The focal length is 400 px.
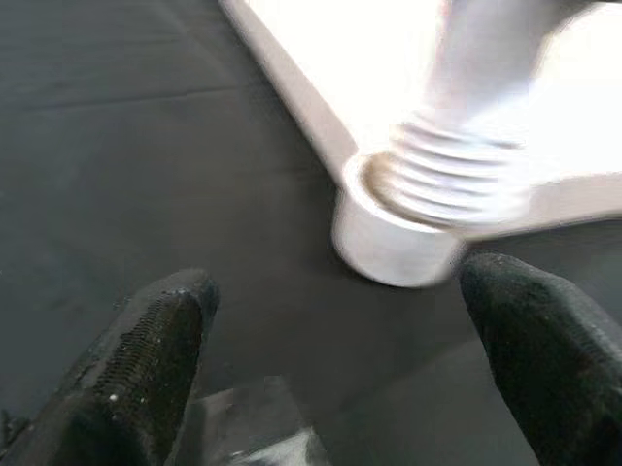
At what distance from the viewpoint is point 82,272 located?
16.6cm

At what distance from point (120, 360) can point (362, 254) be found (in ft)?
0.362

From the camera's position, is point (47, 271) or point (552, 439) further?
point (47, 271)

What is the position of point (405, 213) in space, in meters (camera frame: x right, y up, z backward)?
(0.031, 0.006, -0.134)

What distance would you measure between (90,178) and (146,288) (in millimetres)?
152

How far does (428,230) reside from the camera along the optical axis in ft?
0.443

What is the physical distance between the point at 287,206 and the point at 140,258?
0.073 metres

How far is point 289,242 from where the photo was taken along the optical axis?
187 millimetres

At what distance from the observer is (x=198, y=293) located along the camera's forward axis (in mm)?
87

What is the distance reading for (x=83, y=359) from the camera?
0.064 meters

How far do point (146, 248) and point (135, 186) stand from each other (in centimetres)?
4.3

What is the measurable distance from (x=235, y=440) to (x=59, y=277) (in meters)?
0.098

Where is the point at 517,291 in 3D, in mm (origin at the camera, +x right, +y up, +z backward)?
(40, -12, -78)

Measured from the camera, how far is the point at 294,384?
0.145 meters

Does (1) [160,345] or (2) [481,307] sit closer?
(1) [160,345]

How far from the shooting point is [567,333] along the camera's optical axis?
0.065 metres

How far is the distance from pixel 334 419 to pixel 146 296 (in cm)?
9.2

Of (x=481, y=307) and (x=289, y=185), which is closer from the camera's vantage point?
(x=481, y=307)

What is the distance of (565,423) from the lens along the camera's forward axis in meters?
0.064

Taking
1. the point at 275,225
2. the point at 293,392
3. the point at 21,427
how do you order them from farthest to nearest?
the point at 275,225
the point at 293,392
the point at 21,427

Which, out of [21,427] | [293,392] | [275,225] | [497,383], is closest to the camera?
[21,427]

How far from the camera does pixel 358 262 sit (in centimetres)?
16.6

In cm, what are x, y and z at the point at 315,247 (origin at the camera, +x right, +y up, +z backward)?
(0.0, -0.7, -18.7)
